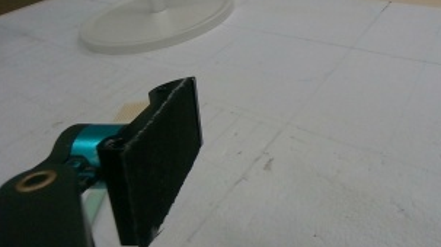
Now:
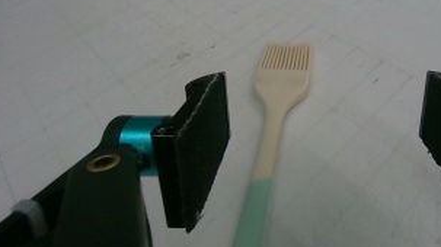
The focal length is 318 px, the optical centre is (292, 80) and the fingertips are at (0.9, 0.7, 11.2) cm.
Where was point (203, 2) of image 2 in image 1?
[82, 83]
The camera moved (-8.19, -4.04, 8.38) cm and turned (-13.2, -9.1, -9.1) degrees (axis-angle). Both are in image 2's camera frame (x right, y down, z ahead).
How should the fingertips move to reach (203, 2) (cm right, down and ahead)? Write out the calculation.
In image 1: (82, 83)
Lens distortion: small
Without the rotation = (82, 83) rotated by (13.2, 9.1, 9.1) degrees = (150, -16)
Shift in x = 150 - 203 = -53 px
Pixels from centre = 150 - 292 = -142 px
Depth = (focal length * move right - pixels from centre * move ahead) / shift = (318 * (-8.19) - (-142) * 8.38) / (-53) = (-2604.42 - (-1189.96)) / (-53) = -1414.46 / (-53) = 26.7 cm
Right of the camera = (x - centre x) * depth / focal length = (203 - 292) * 26.7 / 318 = -7.5 cm
Down from the camera = (y - centre y) * depth / focal length = (2 - 80) * 26.7 / 318 = -6.5 cm
Offset = (right, down, depth) - fingertips = (-7.5, -6.5, 26.7) - (0.9, 0.7, 11.2) = (-8.4, -7.2, 15.5) cm
If I closed now, would that point be between the fingertips? no
